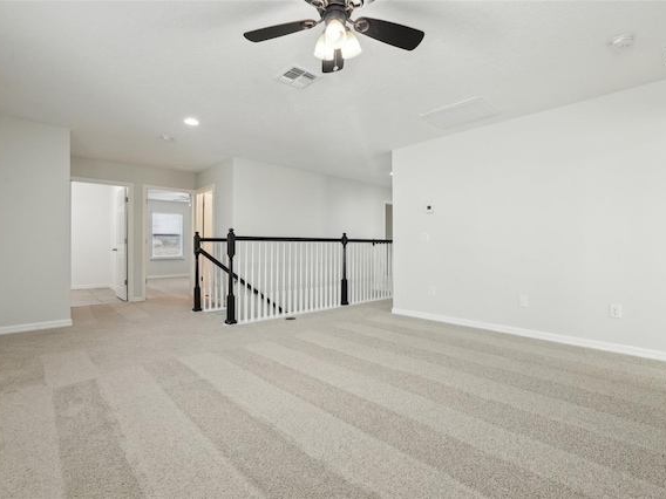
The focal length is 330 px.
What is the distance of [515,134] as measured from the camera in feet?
12.1

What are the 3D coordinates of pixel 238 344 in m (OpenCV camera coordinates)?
(-0.92, 0.94, 3.31)

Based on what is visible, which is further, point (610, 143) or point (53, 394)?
point (610, 143)

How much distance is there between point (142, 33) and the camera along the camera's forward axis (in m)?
2.32

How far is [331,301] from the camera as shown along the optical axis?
526 centimetres

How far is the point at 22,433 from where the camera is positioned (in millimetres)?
1765

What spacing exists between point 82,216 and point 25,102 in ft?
18.7

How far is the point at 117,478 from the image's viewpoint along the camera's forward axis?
1.41 metres

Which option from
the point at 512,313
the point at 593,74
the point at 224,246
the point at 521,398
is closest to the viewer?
the point at 521,398

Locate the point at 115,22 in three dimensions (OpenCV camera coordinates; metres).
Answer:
(-1.41, -1.47, 2.21)

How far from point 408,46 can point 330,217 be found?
513cm

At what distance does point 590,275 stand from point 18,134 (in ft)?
20.7

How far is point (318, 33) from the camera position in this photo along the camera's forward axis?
234cm

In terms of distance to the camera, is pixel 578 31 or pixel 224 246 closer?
pixel 578 31

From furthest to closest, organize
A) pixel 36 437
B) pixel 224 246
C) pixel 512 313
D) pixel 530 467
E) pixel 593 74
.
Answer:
pixel 224 246 → pixel 512 313 → pixel 593 74 → pixel 36 437 → pixel 530 467

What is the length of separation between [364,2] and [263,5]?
2.02 ft

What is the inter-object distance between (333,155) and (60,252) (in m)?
3.86

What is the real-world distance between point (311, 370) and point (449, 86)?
2.76m

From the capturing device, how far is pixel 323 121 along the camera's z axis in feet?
12.9

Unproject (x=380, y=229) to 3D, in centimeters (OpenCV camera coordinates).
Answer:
(118, -50, 823)

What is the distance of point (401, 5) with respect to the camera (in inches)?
80.2

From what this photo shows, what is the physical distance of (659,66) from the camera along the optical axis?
260cm

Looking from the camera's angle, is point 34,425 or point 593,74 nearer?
point 34,425
